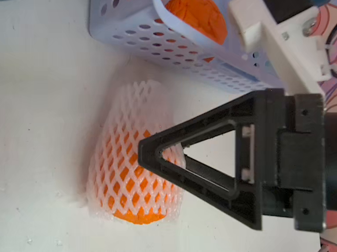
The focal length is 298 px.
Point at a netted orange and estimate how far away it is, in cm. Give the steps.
Location: (136, 171)
Endpoints: (121, 84), (136, 224)
Span in pixels = sqrt((136 - 121)**2 + (224 - 84)**2) = 141 px
Physical span ~ 9.5 cm
Depth = focal length * physical span / span in pixels = 298 * 9.5 / 141 = 20.1 cm
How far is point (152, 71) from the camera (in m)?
0.291
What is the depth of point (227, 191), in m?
0.164
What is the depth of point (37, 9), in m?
0.209
